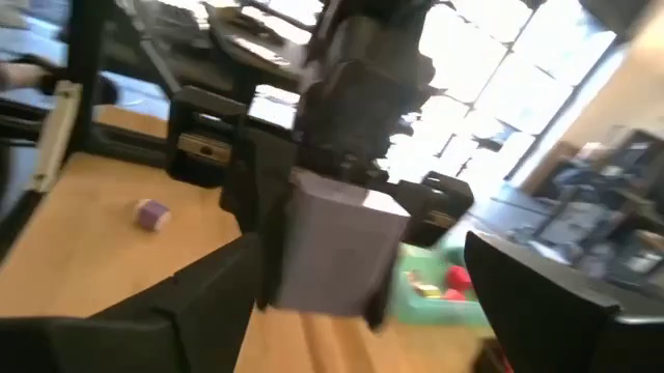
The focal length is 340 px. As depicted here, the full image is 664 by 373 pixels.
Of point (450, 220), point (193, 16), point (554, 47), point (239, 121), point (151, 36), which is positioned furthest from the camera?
point (554, 47)

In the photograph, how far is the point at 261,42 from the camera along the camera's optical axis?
1.016 metres

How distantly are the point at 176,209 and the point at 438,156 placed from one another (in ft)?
13.392

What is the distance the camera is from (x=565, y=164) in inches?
151.90

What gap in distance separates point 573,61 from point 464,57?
4.617ft

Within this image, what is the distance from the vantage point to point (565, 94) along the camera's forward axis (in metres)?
4.139

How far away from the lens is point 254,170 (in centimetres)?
15.8

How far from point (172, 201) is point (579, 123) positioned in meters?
4.744

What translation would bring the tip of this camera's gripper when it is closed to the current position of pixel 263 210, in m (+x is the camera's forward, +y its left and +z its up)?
(0.040, 0.044, 0.008)

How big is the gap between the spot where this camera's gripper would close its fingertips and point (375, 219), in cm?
2.8

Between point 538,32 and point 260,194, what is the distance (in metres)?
4.448

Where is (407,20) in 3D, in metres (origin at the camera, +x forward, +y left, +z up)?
(0.192, -0.040, 0.096)

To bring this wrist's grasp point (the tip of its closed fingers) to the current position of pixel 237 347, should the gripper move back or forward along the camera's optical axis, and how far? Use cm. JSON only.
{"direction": "back", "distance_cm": 2.3}

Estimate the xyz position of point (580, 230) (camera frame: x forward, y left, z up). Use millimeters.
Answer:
(3463, -2524, -451)

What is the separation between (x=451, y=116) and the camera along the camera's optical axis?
4.006 meters

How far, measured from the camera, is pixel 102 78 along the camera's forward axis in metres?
0.474

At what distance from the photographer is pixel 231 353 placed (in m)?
0.083

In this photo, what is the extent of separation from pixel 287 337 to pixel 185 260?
166 mm

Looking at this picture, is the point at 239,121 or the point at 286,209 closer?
the point at 286,209

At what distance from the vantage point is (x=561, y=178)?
3952 millimetres

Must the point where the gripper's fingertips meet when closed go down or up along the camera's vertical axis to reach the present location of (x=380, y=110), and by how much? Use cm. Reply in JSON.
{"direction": "up", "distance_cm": 6.0}

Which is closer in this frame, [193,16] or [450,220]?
[450,220]

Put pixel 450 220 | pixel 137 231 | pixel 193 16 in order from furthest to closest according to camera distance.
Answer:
pixel 193 16, pixel 137 231, pixel 450 220

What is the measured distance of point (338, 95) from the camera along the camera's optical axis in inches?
6.87

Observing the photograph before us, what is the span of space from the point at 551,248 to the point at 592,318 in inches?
171.12

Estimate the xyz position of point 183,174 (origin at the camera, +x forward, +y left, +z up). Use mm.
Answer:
(189, 88, 7)

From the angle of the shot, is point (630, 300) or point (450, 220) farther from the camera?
point (450, 220)
